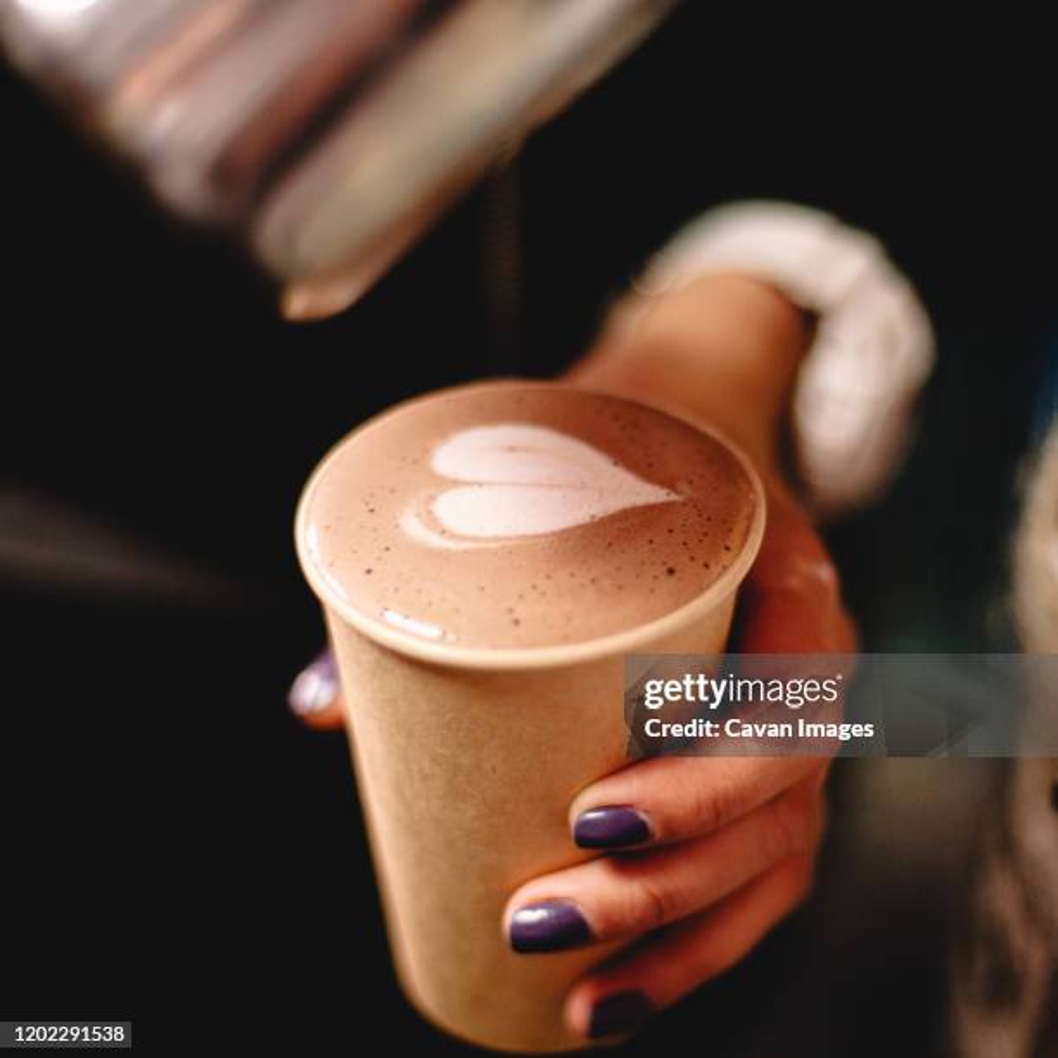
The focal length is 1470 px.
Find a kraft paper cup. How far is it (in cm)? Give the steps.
Position in the image: (488, 787)
Opposite edges: (426, 398), (441, 1026)
Apparent span = √((441 − 426)² + (1026 − 398)²) = 628 px
Physical span ≈ 12.3 cm
Depth = focal length × physical span / apparent span = 1470 × 12.3 / 628 = 28.8 cm
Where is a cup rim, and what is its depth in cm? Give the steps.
Position in the image: (526, 652)
Opposite edges: (298, 559), (754, 559)
Apparent span = 754 − 298 = 456 px
Physical span ≈ 8.2 cm
Depth = focal length × physical span / apparent span = 1470 × 8.2 / 456 = 26.4 cm
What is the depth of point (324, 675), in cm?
37.7
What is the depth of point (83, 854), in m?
0.400
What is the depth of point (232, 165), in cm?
21.3
